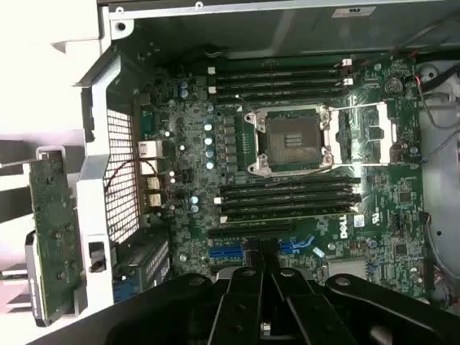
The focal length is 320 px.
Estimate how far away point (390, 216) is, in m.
0.359
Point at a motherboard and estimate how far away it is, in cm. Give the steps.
Location: (294, 151)
Endpoints: (142, 176), (421, 176)
Size in the image = 421 − 142 = 279 px
True size ≈ 30.6 cm
Distance = focal length × true size ÷ size in the image = 320 × 30.6 ÷ 279 = 35.1 cm
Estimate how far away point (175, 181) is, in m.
0.347
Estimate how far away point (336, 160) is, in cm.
34.5
